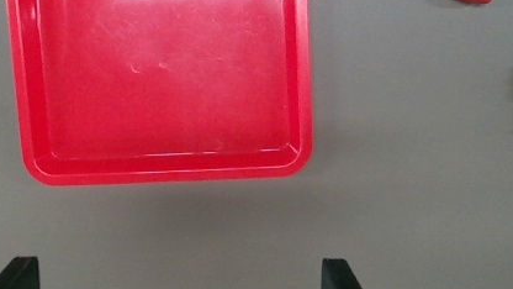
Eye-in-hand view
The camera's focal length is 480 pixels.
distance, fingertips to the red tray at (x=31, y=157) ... 17.7 inches
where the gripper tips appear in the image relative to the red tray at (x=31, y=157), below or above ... below
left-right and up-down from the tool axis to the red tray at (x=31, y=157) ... left by 8.0 inches and down by 2.2 inches
